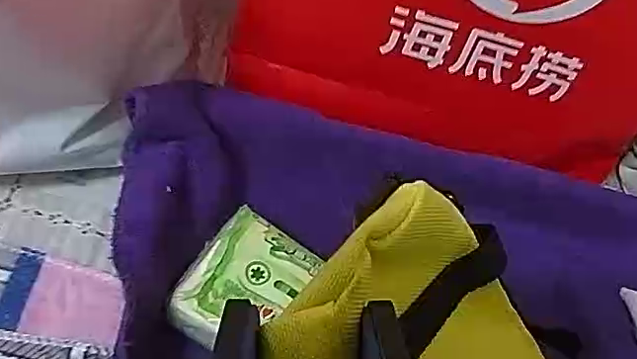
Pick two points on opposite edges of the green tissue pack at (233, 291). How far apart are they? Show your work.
Actual size ≈ 5.6 cm
Endpoints: (192, 341), (283, 233)
Size in the image = √((283 − 192)² + (341 − 233)²) = 141 px
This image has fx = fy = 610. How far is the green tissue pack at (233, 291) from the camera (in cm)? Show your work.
Distance from the camera = focal length × actual size / size in the image = 610 × 5.6 / 141 = 24.2 cm
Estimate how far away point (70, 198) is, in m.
0.268
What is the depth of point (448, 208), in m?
0.138
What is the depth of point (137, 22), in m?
0.244
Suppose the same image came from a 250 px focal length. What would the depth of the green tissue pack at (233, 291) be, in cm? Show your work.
Distance from the camera = focal length × actual size / size in the image = 250 × 5.6 / 141 = 9.9 cm
